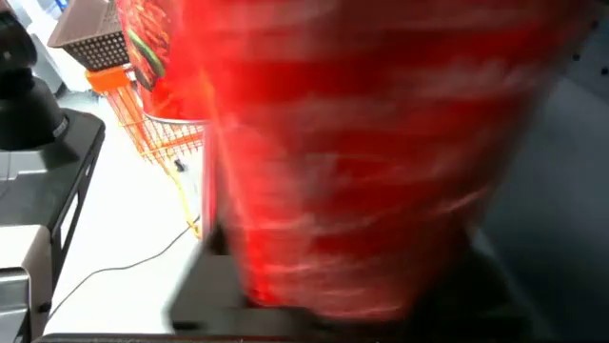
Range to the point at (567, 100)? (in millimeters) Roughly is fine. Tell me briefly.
Somewhere near 248 millimeters.

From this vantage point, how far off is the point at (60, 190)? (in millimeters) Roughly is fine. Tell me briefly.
It's 375 millimeters away.

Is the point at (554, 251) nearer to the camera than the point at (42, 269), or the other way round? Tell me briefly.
That would be the point at (554, 251).

